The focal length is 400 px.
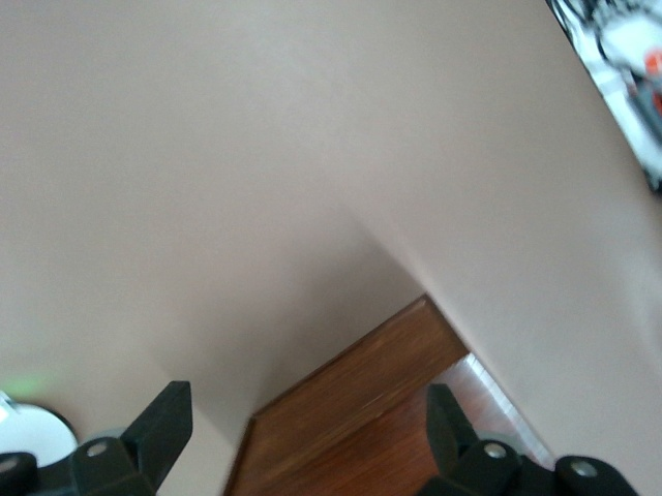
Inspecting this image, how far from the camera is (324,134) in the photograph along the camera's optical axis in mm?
563

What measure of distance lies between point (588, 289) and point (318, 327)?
1.351ft

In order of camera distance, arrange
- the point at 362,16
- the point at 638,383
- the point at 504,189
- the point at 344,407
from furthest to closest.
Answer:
1. the point at 638,383
2. the point at 504,189
3. the point at 362,16
4. the point at 344,407

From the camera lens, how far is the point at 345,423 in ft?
1.42

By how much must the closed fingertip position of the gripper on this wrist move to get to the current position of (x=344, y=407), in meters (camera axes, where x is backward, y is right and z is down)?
(-0.302, 0.023, 0.119)

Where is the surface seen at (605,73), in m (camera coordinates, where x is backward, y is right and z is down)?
(-0.545, 0.372, -0.245)

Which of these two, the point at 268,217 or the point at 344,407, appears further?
the point at 268,217

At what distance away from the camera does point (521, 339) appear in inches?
24.18

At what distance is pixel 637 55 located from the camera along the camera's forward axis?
21.26 inches

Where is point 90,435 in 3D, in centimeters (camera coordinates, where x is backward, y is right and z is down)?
(-65.2, -40.0, 30.1)

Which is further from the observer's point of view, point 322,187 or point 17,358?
point 17,358

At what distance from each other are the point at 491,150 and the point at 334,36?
26.9 centimetres

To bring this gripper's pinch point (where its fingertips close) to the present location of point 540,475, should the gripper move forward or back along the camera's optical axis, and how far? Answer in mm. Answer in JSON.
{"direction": "back", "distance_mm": 62}

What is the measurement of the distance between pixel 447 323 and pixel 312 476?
22.7 centimetres

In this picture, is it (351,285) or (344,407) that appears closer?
(344,407)

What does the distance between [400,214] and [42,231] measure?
531 mm

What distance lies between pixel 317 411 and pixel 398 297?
0.674 ft

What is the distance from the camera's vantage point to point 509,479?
0.09 meters

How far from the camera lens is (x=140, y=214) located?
23.07 inches

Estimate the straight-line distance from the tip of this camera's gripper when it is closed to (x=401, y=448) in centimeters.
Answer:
29.8

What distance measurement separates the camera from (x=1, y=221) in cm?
59.0

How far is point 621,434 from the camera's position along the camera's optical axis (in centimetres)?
64.1

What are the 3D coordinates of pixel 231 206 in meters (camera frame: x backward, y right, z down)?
(-0.582, -0.150, -0.067)

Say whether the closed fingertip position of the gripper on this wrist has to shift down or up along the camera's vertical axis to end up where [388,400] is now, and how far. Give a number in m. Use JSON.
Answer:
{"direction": "down", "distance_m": 0.092}

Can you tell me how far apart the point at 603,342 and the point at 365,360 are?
0.38m

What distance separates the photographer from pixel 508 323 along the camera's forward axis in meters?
0.61

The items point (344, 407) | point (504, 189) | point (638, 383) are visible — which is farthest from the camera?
point (638, 383)
